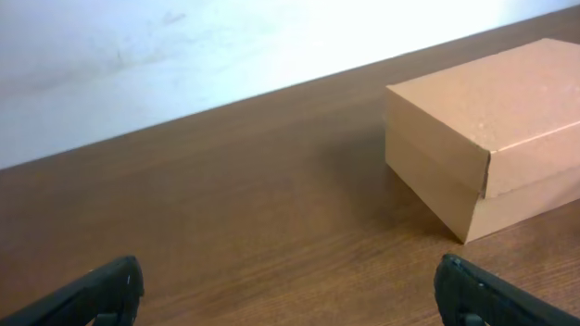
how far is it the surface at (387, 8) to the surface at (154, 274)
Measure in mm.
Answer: 593 millimeters
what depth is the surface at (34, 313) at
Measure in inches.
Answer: 2.4 inches
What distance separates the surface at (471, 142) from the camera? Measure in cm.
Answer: 21.2 centimeters
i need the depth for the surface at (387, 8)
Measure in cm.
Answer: 57.7 centimeters
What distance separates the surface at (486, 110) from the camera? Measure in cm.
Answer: 23.8 centimeters
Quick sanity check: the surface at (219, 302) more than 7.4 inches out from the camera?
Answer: Yes
